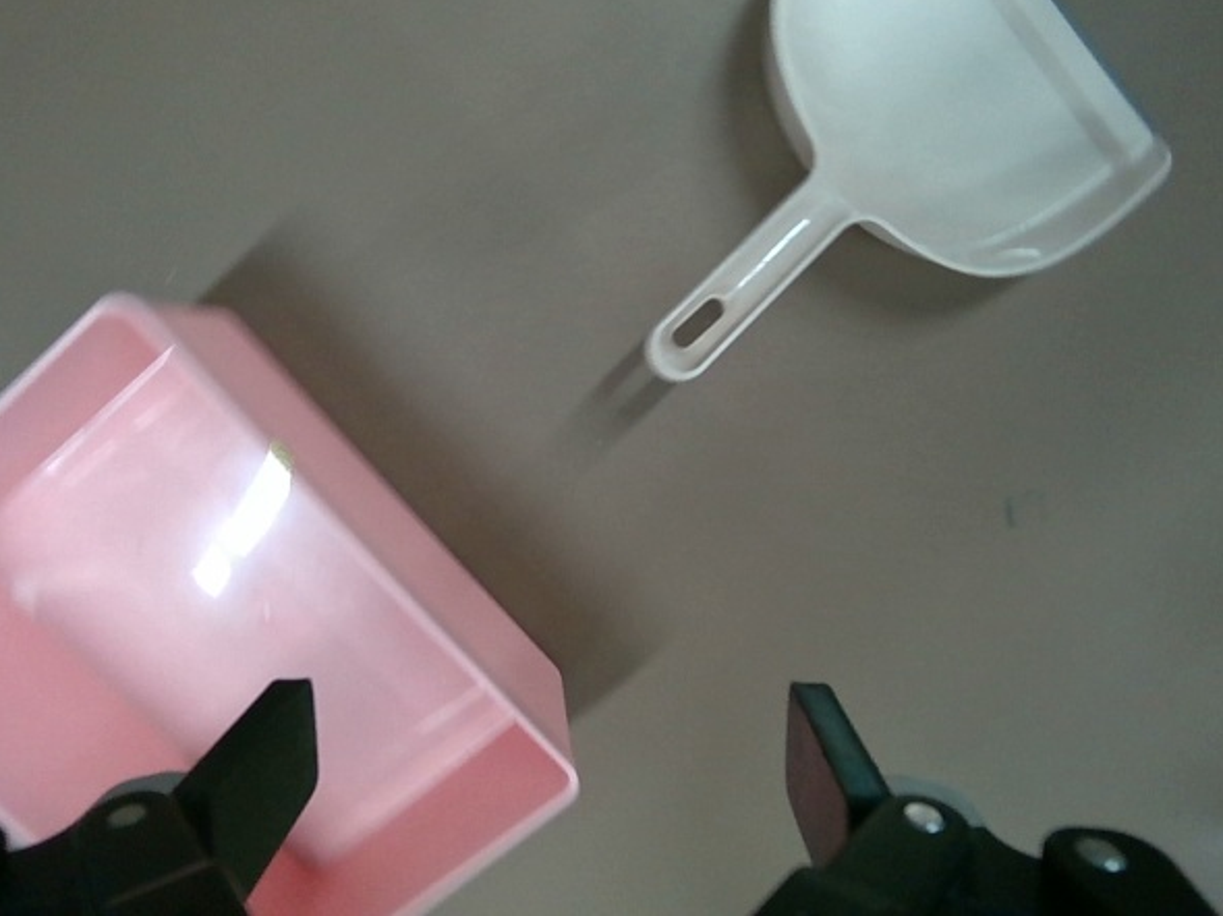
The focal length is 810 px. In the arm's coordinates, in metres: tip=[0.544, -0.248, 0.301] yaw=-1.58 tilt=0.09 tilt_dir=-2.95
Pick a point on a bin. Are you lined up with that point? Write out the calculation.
Bin: pixel (243, 604)
Where the gripper would land: (574, 444)
Error right in the picture ≈ -0.200 m
Error up in the picture ≈ -0.093 m
Picture right, in the arm's axes = (cos(yaw), sin(yaw)) = (cos(-1.58), sin(-1.58)) = (-0.009, -1.000)
Picture up, in the arm's axes = (-sin(yaw), cos(yaw)) = (1.000, -0.009)
Move = error right · picture right + error up · picture up = -0.200 · (-0.009, -1.000) + (-0.093) · (1.000, -0.009) = (-0.091, 0.201) m
New position = tip + move = (0.544, -0.248) + (-0.091, 0.201) = (0.453, -0.047) m
Distance to move = √((-0.091)² + 0.201²) = 0.221 m
Lined up (within 0.02 m)? 0.221 ≥ 0.02, so no
